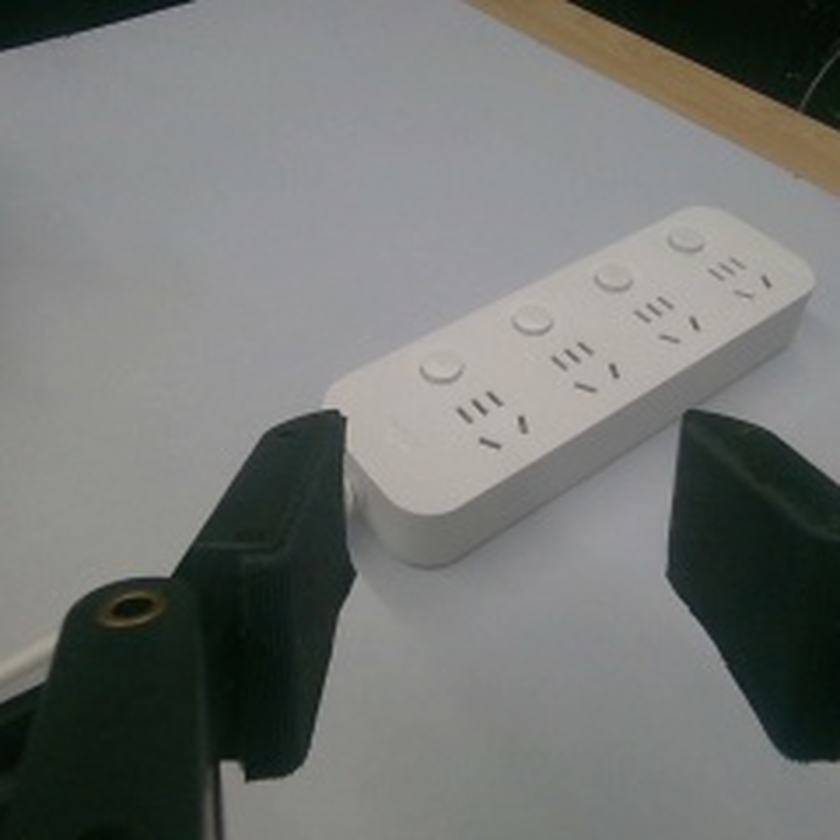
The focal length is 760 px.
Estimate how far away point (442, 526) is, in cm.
23.7
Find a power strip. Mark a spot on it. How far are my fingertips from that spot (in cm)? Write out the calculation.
Where the fingertips would meet: pixel (486, 463), depth ≈ 11.2 cm
Power strip: pixel (512, 400), depth ≈ 25.9 cm
Ahead = object depth − fingertip depth = 25.9 − 11.2 = 14.7 cm
Right of the fingertips ≈ 2.1 cm
Down from the fingertips ≈ -1.3 cm
Straight-line distance = √(ahead² + right² + down²) = √(14.7² + 2.1² + (-1.3)²) = 14.9 cm
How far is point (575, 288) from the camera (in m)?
0.297
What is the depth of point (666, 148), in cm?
41.9
